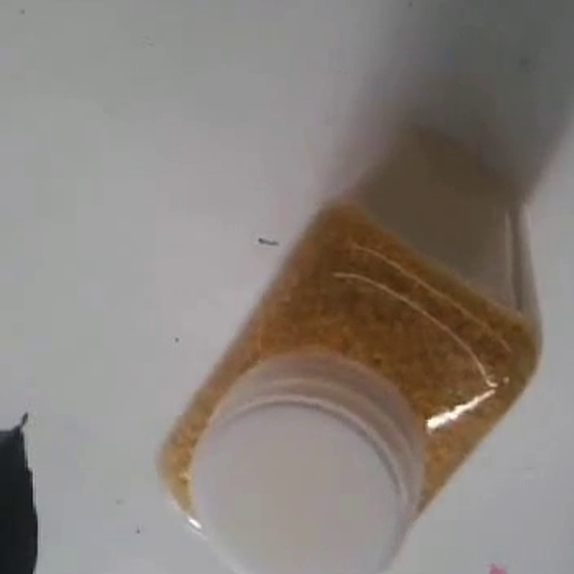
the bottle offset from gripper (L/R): Right by 1.3 cm
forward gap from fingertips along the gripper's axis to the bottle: 3.8 cm
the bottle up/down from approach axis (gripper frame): Up by 0.5 cm
